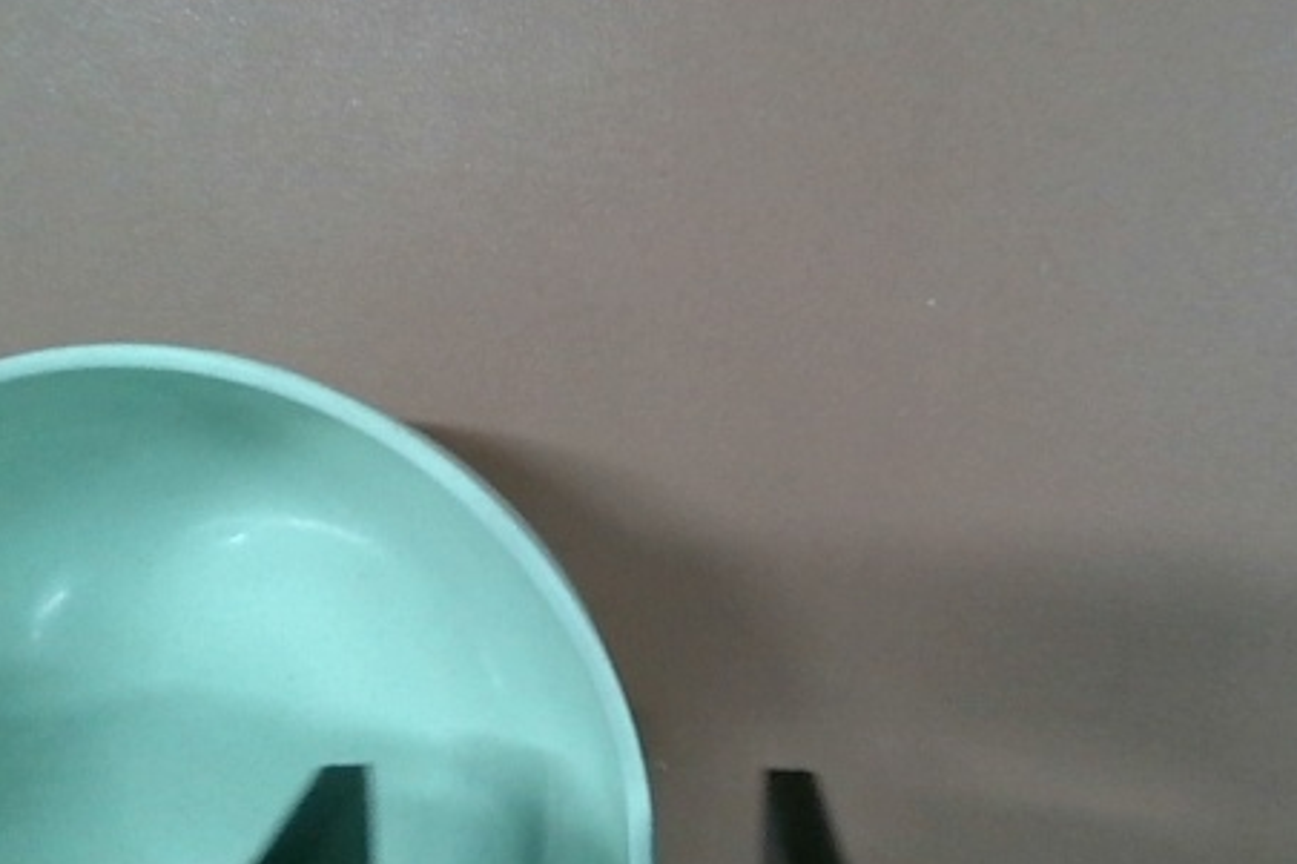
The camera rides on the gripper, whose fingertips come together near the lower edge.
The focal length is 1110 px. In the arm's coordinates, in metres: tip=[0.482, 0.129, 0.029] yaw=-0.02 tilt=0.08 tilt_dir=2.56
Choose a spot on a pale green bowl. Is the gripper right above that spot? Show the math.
Pale green bowl: pixel (55, 630)
Spot straight below the gripper: (581, 798)
Gap right in the picture ≈ -0.090 m
Gap up in the picture ≈ 0.024 m
Picture right, in the arm's axes = (cos(yaw), sin(yaw)) = (cos(-0.02), sin(-0.02)) = (1.000, -0.020)
Picture up, in the arm's axes = (-sin(yaw), cos(yaw)) = (0.020, 1.000)
Move = gap right × picture right + gap up × picture up = -0.090 × (1.000, -0.020) + 0.024 × (0.020, 1.000) = (-0.090, 0.026) m
New position = tip + move = (0.482, 0.129) + (-0.090, 0.026) = (0.392, 0.155) m
Distance to move = √((-0.090)² + 0.026²) = 0.094 m
Lined up (within 0.02 m)? 0.094 ≥ 0.02, so no
